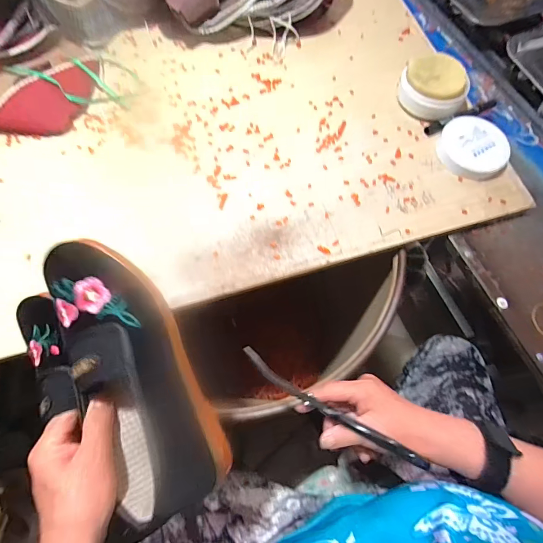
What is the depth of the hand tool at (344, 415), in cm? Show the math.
Edge pixels: (244, 352), (427, 470)
Physical size parallel to the image plane ≈ 20.1 cm
Apparent size = √((427 - 244)² + (470 - 352)²) = 218 px
Focal length ≈ 350 px
Distance from the camera = focal length × physical size / apparent size = 350 × 20.1 / 218 = 32.3 cm
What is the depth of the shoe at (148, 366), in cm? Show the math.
Edge pixels: (88, 240), (176, 512)
Physical size parallel to the image plane ≈ 22.8 cm
Apparent size = √((176 - 88)² + (512 - 240)²) = 286 px
Distance from the camera = focal length × physical size / apparent size = 350 × 22.8 / 286 = 27.9 cm
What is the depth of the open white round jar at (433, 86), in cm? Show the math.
Edge pixels: (397, 86), (470, 86)
Physical size parallel to the image plane ≈ 11.6 cm
Apparent size = 470 - 397 = 73 px
Distance from the camera = focal length × physical size / apparent size = 350 × 11.6 / 73 = 55.6 cm
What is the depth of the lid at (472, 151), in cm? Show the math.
Edge pixels: (435, 148), (510, 148)
Physical size parallel to the image plane ≈ 11.6 cm
Apparent size = 510 - 435 = 75 px
Distance from the camera = focal length × physical size / apparent size = 350 × 11.6 / 75 = 54.1 cm
